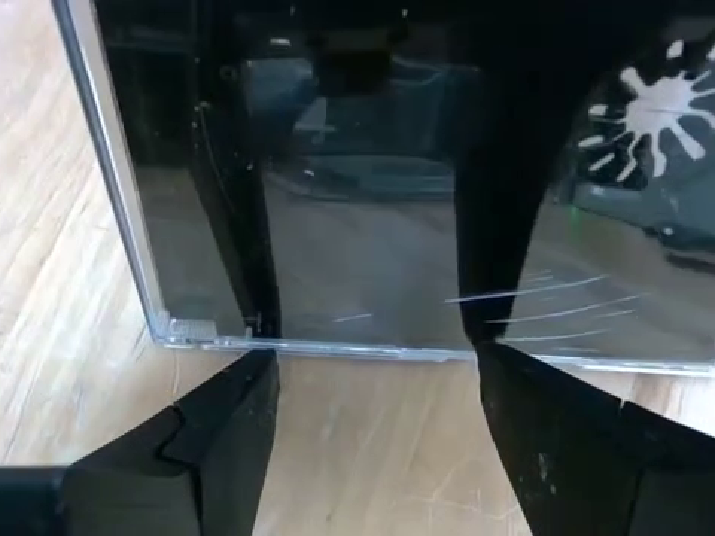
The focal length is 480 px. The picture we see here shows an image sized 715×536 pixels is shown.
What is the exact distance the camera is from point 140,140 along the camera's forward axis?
0.06 metres

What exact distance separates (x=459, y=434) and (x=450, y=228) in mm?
53

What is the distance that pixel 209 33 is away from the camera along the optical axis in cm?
5.1

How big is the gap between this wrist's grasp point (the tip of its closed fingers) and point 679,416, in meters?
0.07

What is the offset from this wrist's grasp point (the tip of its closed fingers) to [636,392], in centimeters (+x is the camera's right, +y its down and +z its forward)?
(6.0, 0.9, 0.4)

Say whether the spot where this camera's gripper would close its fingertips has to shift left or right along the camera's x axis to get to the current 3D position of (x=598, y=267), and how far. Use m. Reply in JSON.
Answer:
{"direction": "right", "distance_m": 0.037}

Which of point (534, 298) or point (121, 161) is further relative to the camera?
point (534, 298)

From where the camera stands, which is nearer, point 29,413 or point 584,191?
point 584,191

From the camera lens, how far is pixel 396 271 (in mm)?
84

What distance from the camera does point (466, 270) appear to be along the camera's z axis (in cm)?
8.4

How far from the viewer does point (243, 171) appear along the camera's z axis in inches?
2.60

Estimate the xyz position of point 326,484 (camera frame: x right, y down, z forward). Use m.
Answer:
(-0.006, 0.045, 0.100)

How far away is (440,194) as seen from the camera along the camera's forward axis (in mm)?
70

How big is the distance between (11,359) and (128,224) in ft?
0.15

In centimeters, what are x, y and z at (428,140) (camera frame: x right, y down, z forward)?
(0.9, -1.6, 6.3)

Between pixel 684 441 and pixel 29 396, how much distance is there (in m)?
0.11

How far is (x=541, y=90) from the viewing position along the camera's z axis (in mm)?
57

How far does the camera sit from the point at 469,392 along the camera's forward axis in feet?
0.35

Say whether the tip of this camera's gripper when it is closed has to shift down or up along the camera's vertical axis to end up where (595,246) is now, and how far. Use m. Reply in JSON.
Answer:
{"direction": "up", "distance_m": 0.024}

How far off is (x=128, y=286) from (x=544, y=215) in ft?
0.27

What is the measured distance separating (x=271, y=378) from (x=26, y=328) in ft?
0.17

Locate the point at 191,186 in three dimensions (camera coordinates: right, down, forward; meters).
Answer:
(-0.024, -0.012, 0.068)

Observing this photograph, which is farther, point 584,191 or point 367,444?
point 367,444

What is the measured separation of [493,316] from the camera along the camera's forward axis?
9.7cm

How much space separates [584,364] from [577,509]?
0.152 ft
